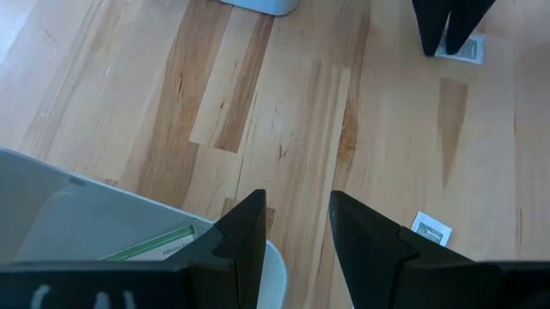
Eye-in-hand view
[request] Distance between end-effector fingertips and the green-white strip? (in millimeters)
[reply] approximately 144 mm
